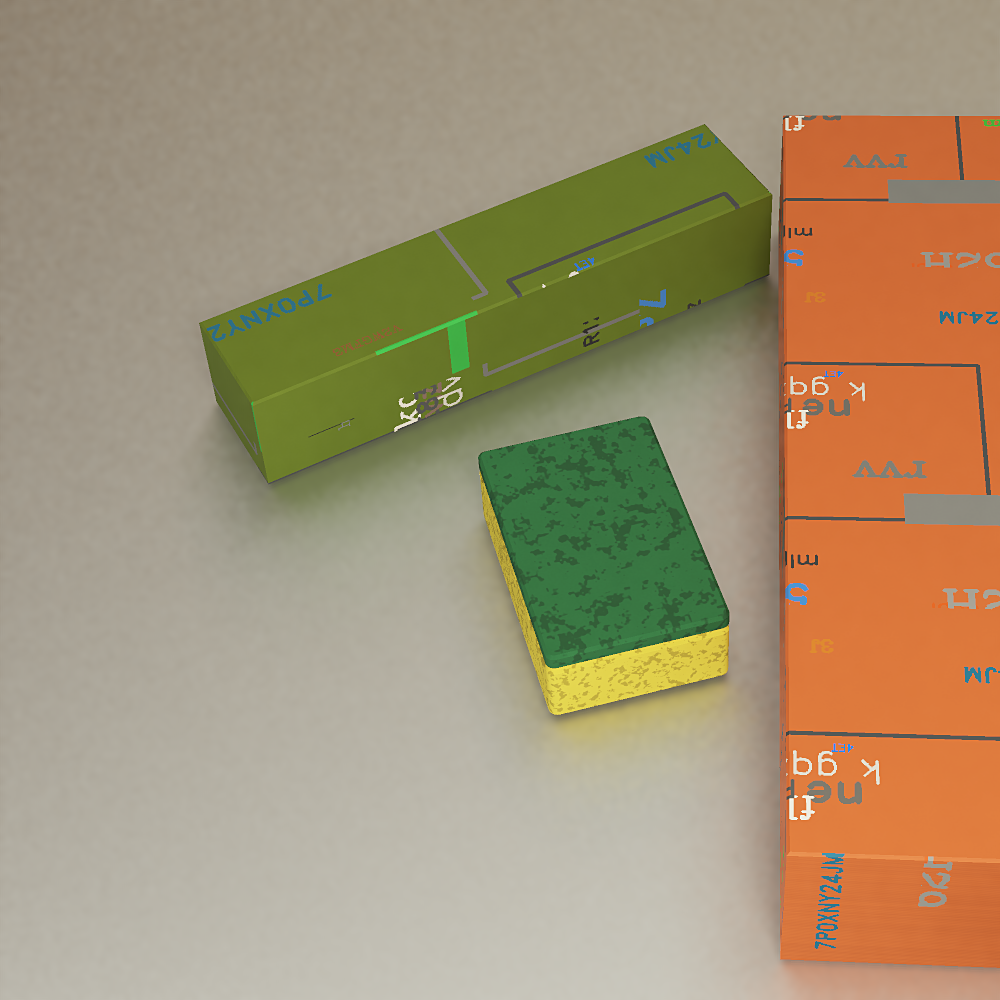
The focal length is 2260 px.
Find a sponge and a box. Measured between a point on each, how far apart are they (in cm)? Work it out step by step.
Sponge: at (603, 565), depth: about 68.8 cm
Box: at (486, 301), depth: about 75.5 cm
Difference across the image: about 9.3 cm
Depth difference = 75.5 - 68.8 = 6.7 cm
Total distance = sqrt(difference across the image^2 + depth difference^2) = sqrt(9.3^2 + 6.7^2) = 11.5 cm
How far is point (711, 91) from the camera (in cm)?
88.5
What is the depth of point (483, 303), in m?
0.755
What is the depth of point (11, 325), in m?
0.820
